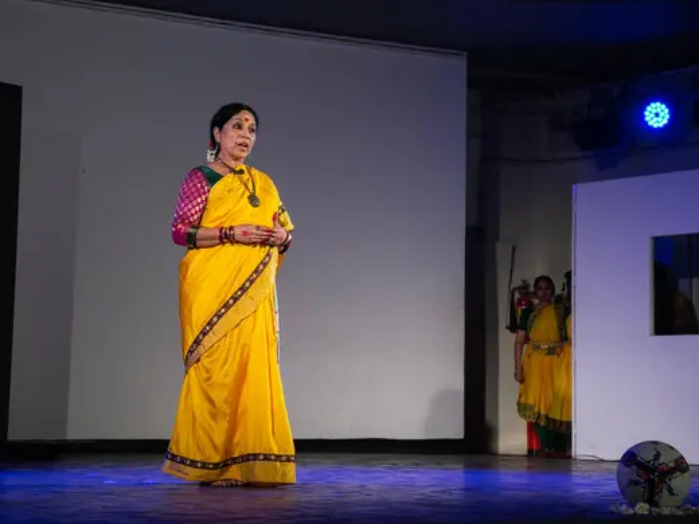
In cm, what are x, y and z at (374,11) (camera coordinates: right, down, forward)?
(17, -172, 875)

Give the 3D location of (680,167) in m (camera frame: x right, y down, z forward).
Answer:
(2.56, -0.73, 9.86)

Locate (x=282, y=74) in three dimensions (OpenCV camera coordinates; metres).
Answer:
(-0.48, -1.35, 9.18)

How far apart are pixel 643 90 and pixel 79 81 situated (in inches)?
179

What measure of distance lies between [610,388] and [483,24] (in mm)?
2719

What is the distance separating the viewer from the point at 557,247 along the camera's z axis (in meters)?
10.8

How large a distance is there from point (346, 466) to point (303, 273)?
231 cm

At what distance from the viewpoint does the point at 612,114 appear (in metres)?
10.5

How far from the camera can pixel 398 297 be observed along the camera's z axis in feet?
31.0

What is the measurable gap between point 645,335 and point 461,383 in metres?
1.72

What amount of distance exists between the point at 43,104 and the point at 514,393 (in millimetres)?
4772

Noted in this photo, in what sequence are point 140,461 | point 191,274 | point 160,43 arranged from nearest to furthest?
point 191,274 → point 140,461 → point 160,43

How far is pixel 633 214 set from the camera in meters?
8.55

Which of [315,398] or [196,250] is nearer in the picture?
[196,250]

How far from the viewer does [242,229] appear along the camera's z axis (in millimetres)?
5128

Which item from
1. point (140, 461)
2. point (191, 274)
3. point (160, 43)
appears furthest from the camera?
point (160, 43)

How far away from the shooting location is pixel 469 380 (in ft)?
36.4

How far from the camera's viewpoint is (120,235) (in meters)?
8.55

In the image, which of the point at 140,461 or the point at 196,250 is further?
the point at 140,461

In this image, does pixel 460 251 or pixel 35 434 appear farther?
pixel 460 251

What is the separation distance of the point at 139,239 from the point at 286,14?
1865 millimetres

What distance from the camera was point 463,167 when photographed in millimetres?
9753

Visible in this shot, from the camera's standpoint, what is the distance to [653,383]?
8.31 meters
